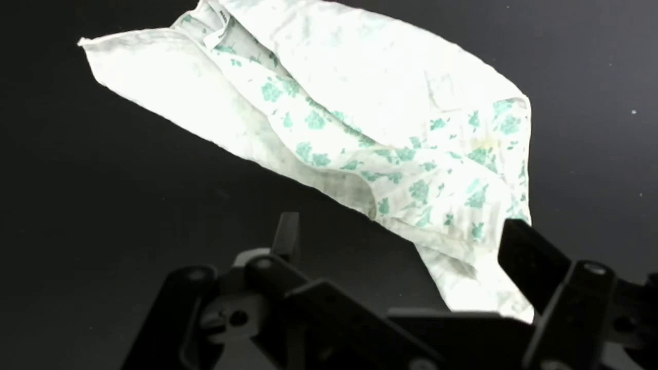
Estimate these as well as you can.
The spot at x=29, y=187 is how far from the camera?

324 mm

Of the spot at x=133, y=236 and the spot at x=300, y=341, which one is farther from the camera?

The spot at x=133, y=236

Give me the depth of the spot at x=139, y=165.

305 mm

Work out how far the spot at x=561, y=73 is from the camera's viewpoint.

247 mm

Depth of the spot at x=58, y=31 from the viewer?

277 mm

Please estimate how far the spot at x=133, y=236 lies from the spot at x=561, y=73.

352 mm

